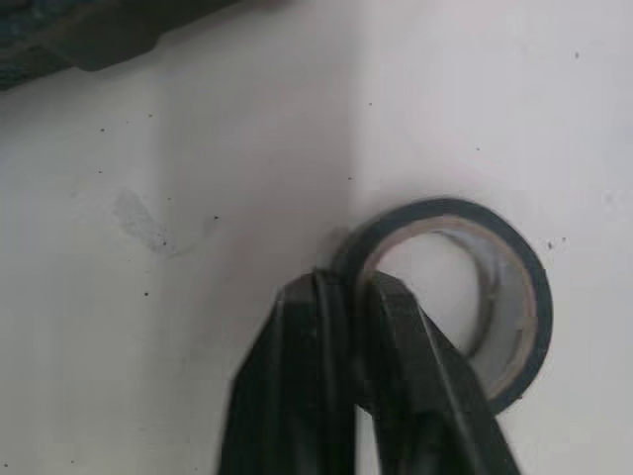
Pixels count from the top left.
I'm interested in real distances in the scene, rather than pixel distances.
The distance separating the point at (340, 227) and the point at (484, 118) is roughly 50 millimeters.
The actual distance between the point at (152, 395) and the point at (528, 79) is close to 132 millimeters.
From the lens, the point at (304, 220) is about 101 millimeters away.
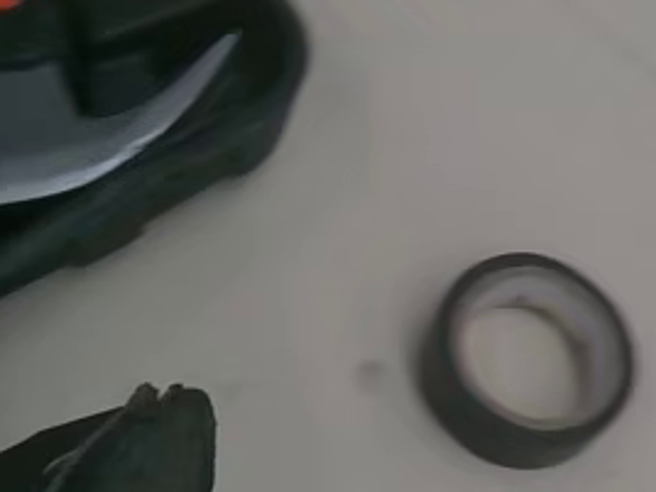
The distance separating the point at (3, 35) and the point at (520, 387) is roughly 134 millimeters.
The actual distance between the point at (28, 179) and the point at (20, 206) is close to 6 millimeters.
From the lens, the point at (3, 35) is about 215 millimeters away.
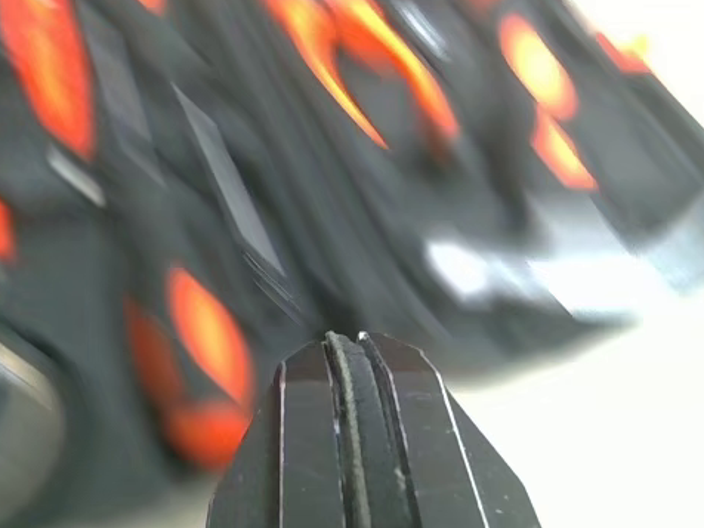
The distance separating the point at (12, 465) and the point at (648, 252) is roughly 173 millimeters.
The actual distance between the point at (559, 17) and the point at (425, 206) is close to 124 millimeters.
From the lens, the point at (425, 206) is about 172 millimeters away.
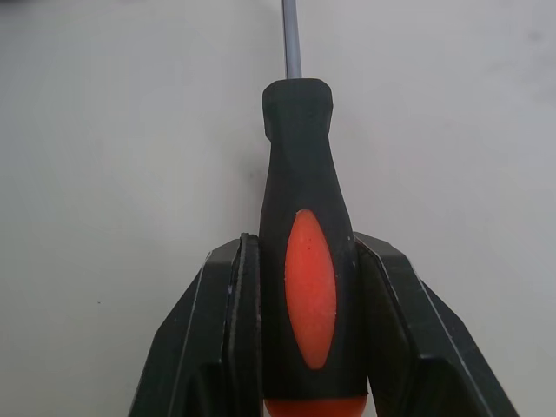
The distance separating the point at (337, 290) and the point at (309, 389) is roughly 21 millimeters.
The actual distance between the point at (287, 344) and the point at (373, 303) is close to 20 millimeters.
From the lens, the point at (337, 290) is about 73 millimeters away.
